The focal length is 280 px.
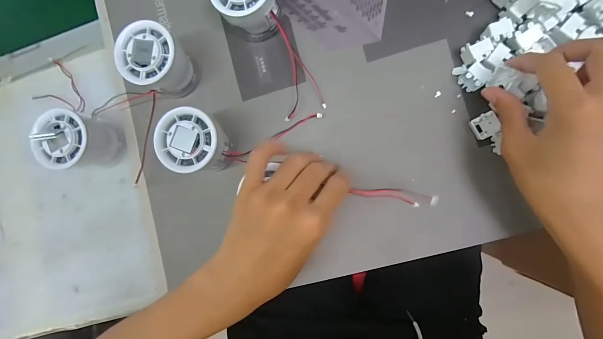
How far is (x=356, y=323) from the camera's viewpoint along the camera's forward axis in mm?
457

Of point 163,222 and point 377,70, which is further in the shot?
point 163,222

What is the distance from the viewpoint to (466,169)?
0.877 ft

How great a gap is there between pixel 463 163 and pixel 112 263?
389 mm

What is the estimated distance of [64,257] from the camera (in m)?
0.330

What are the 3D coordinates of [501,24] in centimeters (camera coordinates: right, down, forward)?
(17.7, -12.8, 24.5)

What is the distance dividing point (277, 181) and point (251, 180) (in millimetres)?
18

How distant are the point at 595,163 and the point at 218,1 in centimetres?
31.0

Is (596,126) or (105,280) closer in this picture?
(596,126)

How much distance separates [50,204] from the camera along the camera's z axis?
13.09 inches

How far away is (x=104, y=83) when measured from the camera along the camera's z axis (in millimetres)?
342

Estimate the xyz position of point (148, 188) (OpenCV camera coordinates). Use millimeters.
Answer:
(-166, 21, 313)

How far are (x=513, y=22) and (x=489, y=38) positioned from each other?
26 mm

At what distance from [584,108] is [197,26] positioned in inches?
13.67

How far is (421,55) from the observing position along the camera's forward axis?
272mm

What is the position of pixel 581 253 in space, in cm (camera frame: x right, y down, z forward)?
(19.6, 5.9, 19.1)

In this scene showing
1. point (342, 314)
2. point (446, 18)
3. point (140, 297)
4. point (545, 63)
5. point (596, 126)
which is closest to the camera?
point (596, 126)

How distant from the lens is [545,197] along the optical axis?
195mm

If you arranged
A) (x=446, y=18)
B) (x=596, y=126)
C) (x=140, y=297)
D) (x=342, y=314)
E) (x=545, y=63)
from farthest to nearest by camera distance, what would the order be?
(x=342, y=314)
(x=140, y=297)
(x=446, y=18)
(x=545, y=63)
(x=596, y=126)

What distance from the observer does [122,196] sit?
1.054 ft

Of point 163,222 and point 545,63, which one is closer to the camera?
point 545,63

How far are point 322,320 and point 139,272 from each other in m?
0.279

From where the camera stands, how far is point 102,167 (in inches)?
12.55
